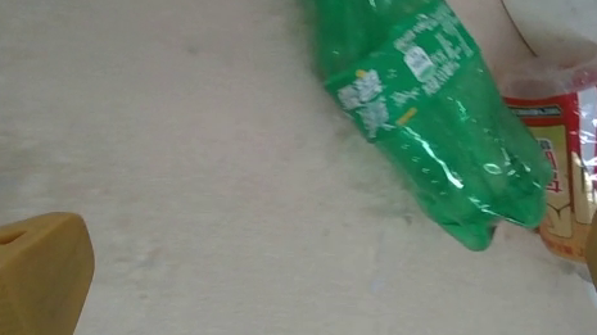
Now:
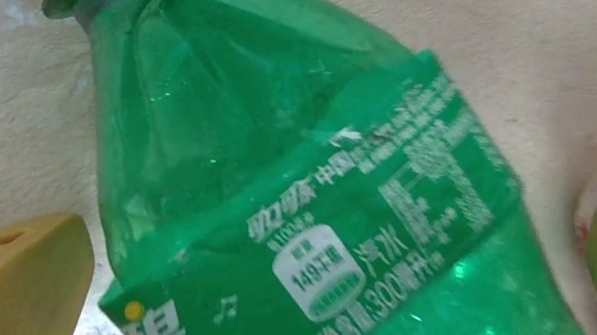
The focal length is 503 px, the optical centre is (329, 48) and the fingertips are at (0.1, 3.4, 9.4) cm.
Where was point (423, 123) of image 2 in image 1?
[445, 15]
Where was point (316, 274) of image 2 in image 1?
[419, 64]
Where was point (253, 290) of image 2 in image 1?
[398, 67]
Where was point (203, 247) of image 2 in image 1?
[380, 51]
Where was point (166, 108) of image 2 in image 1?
[353, 8]
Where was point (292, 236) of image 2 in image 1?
[408, 49]
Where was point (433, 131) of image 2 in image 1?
[448, 19]
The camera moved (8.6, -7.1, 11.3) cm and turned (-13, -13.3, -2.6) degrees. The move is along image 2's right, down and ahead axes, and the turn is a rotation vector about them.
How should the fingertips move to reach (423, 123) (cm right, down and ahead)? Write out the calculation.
Same point in image 1: (445, 15)
Lens distortion: small
Without the rotation = (445, 15) rotated by (13, 13.3, 2.6) degrees = (591, -103)
Disparity in y = -103 - 123 = -226 px
Pixels from centre = -103 - 48 = -151 px
Depth = (focal length * move down - pixels from centre * move ahead) / disparity = (503 * (-7.1) - (-151) * 11.3) / (-226) = (-3571.3 - (-1706.3)) / (-226) = -1865 / (-226) = 8.3 cm
Right of the camera = (x - centre x) * depth / focal length = (423 - 329) * 8.3 / 503 = 1.6 cm
Down from the camera = (y - centre y) * depth / focal length = (123 - 48) * 8.3 / 503 = 1.2 cm
Offset = (right, down, depth) - fingertips = (1.6, 1.2, 8.3) - (0.1, 3.4, 9.4) = (1.5, -2.2, -1.1) cm
Is that point where the fingertips would close? no
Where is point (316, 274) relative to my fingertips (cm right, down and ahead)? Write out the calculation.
Same point in image 1: (419, 64)
Lens distortion: small
Without the rotation = (419, 64) rotated by (13, 13.3, 2.6) degrees = (552, -48)
Disparity in y = -48 - 274 = -322 px
Pixels from centre = -48 - 48 = -96 px
Depth = (focal length * move down - pixels from centre * move ahead) / disparity = (503 * (-7.1) - (-96) * 11.3) / (-322) = (-3571.3 - (-1084.8)) / (-322) = -2486.5 / (-322) = 7.7 cm
Right of the camera = (x - centre x) * depth / focal length = (316 - 329) * 7.7 / 503 = -0.2 cm
Down from the camera = (y - centre y) * depth / focal length = (274 - 48) * 7.7 / 503 = 3.5 cm
Offset = (right, down, depth) - fingertips = (-0.2, 3.5, 7.7) - (0.1, 3.4, 9.4) = (-0.3, 0.1, -1.7) cm
Is that point where the fingertips would close? yes
